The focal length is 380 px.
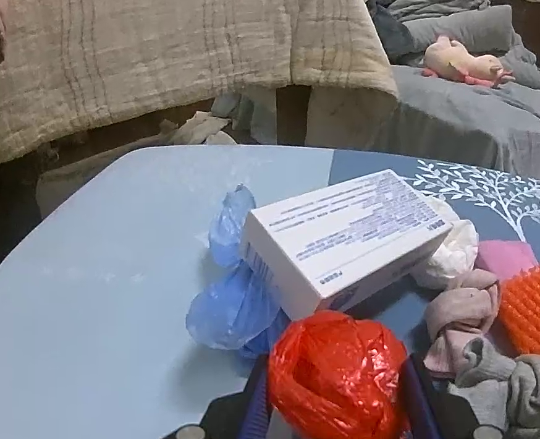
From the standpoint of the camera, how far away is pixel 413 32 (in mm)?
1488

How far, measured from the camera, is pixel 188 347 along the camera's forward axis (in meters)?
0.198

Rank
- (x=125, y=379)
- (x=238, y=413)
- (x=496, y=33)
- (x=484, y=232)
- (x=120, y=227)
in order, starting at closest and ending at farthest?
(x=238, y=413), (x=125, y=379), (x=484, y=232), (x=120, y=227), (x=496, y=33)

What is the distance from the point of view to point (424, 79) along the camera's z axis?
109.1cm

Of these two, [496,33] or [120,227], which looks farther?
[496,33]

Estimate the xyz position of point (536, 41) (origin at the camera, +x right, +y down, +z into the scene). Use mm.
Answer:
(1881, -1443, 2112)

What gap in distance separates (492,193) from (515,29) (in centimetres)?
293.0

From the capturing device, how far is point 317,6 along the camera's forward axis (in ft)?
1.876

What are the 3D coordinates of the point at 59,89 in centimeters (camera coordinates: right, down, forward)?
(-31.9, -20.0, 48.0)

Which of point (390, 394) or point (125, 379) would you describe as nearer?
point (390, 394)

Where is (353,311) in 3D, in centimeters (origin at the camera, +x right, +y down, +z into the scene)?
(4.8, 5.3, 21.2)

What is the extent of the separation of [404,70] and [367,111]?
2.590ft

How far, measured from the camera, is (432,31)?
1.439m

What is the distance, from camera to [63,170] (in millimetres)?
1838

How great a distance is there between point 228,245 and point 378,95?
0.493 metres

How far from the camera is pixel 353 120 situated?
0.664m

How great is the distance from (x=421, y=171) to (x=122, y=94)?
435mm

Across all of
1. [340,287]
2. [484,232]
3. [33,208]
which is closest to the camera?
[340,287]

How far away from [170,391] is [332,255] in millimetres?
106

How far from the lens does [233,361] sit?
188mm

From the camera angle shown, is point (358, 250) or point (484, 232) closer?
point (358, 250)

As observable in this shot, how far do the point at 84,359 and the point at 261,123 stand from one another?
1.767 metres

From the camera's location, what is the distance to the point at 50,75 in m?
0.464
